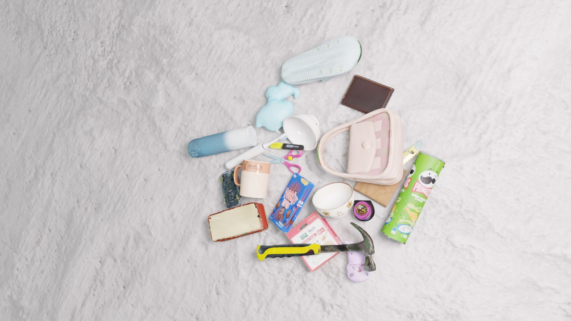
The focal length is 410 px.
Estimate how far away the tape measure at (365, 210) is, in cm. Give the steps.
Opposite edges: (352, 210), (374, 210)
Physical span across the view: about 5.8 cm
Span in pixels = 374 - 352 = 22 px
Distance from the camera = focal length * physical span / span in pixels = 410 * 5.8 / 22 = 108.1 cm
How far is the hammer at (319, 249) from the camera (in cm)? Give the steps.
Opposite edges: (256, 247), (373, 259)
Physical span across the view: about 31.3 cm
Span in pixels = sqrt((373 - 256)^2 + (259 - 247)^2) = 118 px
Distance from the camera = focal length * physical span / span in pixels = 410 * 31.3 / 118 = 108.8 cm
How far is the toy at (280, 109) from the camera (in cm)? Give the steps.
Opposite edges: (287, 84), (268, 130)
Physical span across the view: about 14.9 cm
Span in pixels = sqrt((287 - 268)^2 + (130 - 84)^2) = 50 px
Distance from the camera = focal length * physical span / span in pixels = 410 * 14.9 / 50 = 122.2 cm
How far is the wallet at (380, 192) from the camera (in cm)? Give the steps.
Opposite edges: (354, 187), (398, 187)
Physical span across the view: about 11.9 cm
Span in pixels = 398 - 354 = 44 px
Distance from the camera = focal length * physical span / span in pixels = 410 * 11.9 / 44 = 110.9 cm
